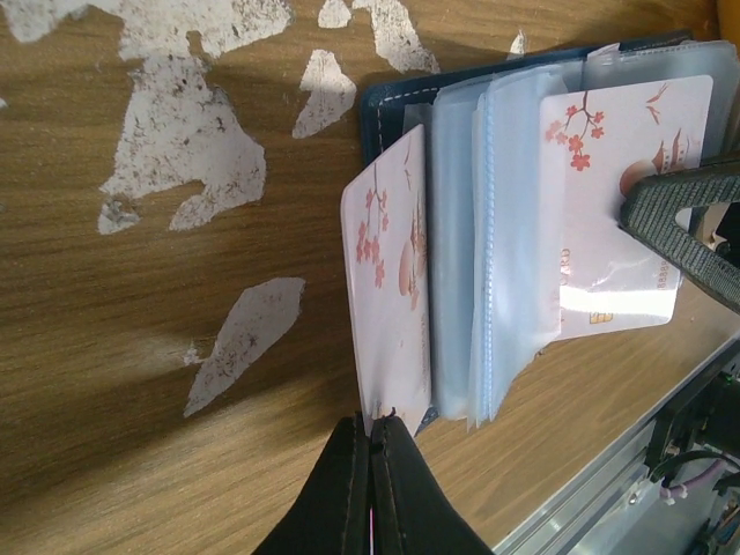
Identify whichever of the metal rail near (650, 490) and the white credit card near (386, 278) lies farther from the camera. metal rail
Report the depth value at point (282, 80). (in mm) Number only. 88
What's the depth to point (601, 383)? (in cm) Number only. 24.9
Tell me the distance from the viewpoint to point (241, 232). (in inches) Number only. 3.6
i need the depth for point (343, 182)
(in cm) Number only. 10.4
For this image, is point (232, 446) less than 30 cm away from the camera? Yes
